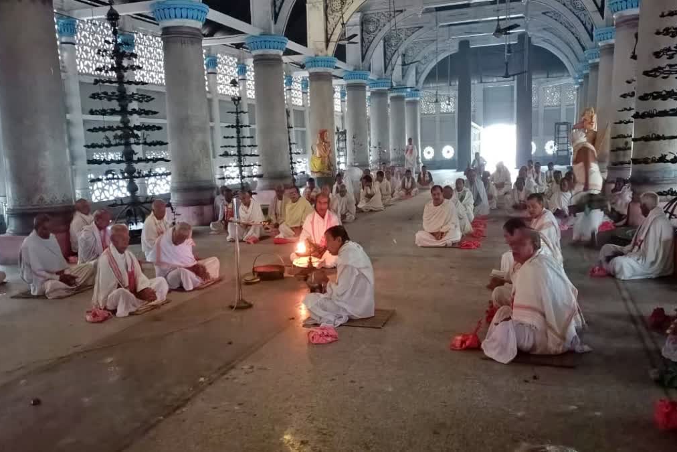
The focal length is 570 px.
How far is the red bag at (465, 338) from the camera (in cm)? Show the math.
Endpoints: (450, 344), (483, 323)
Real size ~ 31.7 cm
Size in the image = sqrt((483 - 450)**2 + (344 - 323)**2) = 39 px
Depth = focal length * real size / size in the image = 570 * 31.7 / 39 = 463.3 cm
